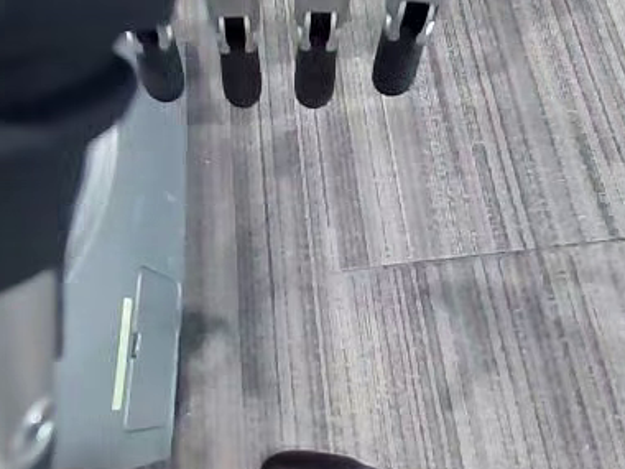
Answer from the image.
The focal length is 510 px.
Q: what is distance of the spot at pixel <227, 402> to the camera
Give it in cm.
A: 54.9cm
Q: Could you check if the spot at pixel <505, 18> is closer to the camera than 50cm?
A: No
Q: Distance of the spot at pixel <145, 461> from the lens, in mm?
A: 487mm
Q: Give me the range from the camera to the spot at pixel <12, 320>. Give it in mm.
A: 74mm
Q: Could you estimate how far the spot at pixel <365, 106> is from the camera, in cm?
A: 63.7cm
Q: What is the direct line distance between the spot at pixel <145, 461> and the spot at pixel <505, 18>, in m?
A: 0.657m
